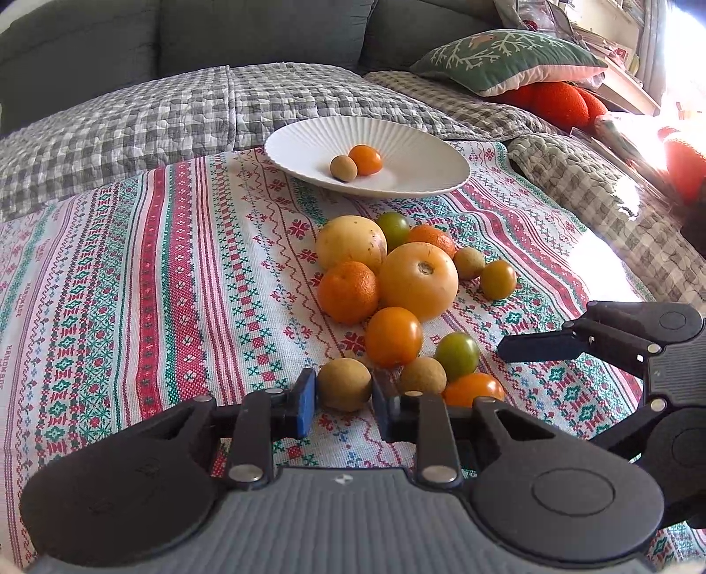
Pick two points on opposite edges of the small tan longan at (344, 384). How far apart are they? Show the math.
True span ~ 2.6 cm
Edges: (344, 358), (344, 412)
Span in pixels = 412 - 358 = 54 px
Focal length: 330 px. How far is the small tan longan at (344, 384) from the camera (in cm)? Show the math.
Depth = focal length * true span / span in pixels = 330 * 2.6 / 54 = 15.9 cm
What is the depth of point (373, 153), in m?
0.318
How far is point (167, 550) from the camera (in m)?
0.034
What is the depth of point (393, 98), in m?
0.430
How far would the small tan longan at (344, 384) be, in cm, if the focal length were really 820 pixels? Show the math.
Depth = focal length * true span / span in pixels = 820 * 2.6 / 54 = 39.5 cm
